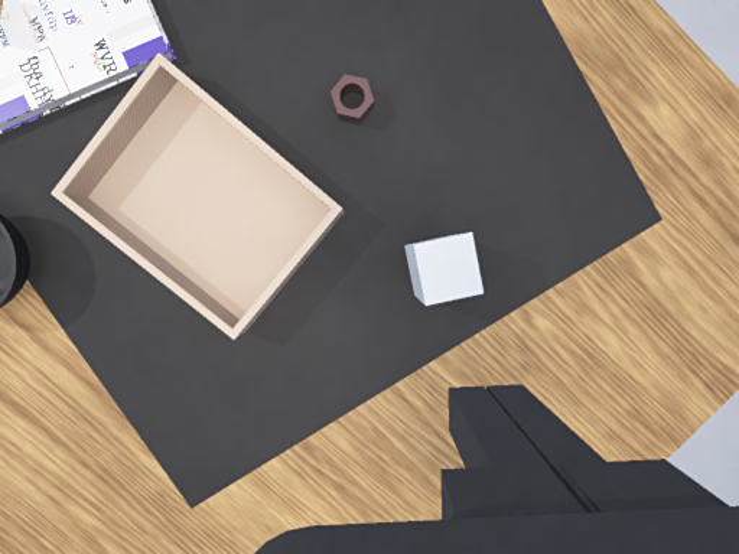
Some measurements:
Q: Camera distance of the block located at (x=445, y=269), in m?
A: 0.209m
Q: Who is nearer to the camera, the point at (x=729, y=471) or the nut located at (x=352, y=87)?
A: the nut located at (x=352, y=87)
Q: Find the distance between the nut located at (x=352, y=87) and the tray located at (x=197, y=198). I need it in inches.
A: 5.2in
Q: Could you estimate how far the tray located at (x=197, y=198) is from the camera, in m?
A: 0.251m
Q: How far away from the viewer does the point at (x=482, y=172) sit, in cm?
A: 25.5cm
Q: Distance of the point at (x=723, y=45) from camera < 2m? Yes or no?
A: yes
